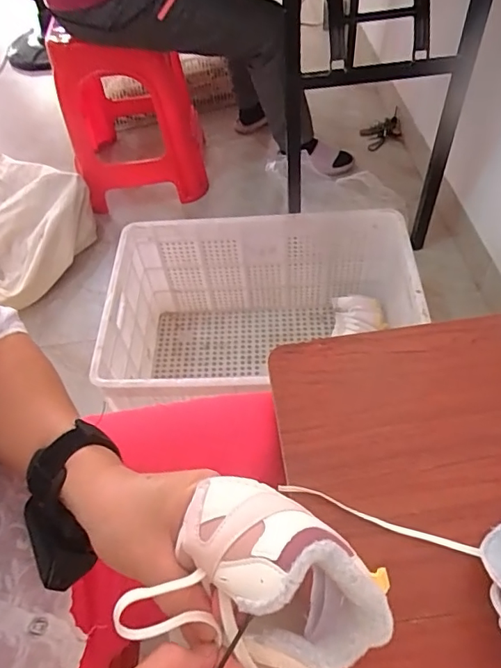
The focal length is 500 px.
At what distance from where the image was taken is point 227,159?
1698 mm

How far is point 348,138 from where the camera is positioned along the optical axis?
174.2cm

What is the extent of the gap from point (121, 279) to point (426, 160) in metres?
1.17

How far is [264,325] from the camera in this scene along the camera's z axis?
4.116 feet

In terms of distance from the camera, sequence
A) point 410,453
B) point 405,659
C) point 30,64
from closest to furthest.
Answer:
point 405,659, point 410,453, point 30,64

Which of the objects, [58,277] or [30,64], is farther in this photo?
[30,64]

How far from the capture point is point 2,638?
0.33 metres

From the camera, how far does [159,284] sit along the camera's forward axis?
1226 millimetres

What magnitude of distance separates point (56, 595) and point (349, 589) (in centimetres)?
24.4

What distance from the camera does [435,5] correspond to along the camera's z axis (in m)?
0.99

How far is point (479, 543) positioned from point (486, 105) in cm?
103.3

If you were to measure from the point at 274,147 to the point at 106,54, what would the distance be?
65.9 cm

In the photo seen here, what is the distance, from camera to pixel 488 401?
1.732ft

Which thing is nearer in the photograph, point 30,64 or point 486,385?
point 486,385

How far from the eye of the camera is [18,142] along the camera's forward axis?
2.05 metres

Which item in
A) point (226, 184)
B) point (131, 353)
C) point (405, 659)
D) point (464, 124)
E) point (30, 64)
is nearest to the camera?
point (405, 659)

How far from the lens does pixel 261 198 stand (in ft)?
5.24

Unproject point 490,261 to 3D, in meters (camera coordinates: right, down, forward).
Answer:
(0.628, -0.189, 1.314)

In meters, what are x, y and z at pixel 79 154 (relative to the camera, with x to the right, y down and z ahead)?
(-0.517, -0.545, 1.518)

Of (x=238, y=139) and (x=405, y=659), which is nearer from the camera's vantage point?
(x=405, y=659)

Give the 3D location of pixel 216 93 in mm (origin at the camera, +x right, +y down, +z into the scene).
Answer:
(-132, -920, 1919)

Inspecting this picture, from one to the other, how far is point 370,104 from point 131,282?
122.1cm

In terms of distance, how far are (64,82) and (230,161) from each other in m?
0.56
